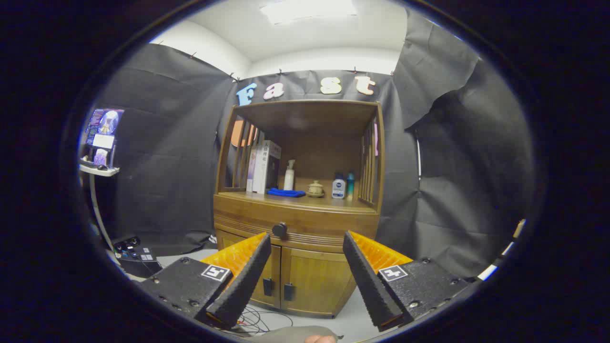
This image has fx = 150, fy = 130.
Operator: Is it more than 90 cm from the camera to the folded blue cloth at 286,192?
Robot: no
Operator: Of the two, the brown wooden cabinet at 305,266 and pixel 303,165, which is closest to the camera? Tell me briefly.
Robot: The brown wooden cabinet at 305,266 is the nearer one.
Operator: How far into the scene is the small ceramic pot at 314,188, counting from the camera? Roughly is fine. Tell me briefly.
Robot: Looks like 70 cm.
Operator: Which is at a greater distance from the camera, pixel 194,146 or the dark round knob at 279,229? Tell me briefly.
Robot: Pixel 194,146, I'd say.
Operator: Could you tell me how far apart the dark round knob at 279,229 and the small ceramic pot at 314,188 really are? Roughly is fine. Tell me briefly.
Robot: They're about 35 cm apart.
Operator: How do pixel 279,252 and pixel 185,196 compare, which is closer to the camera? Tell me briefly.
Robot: Pixel 279,252.
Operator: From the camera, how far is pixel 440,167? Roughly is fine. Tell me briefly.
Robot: Its depth is about 62 cm.
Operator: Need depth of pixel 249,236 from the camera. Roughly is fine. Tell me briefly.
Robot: The depth is 43 cm.
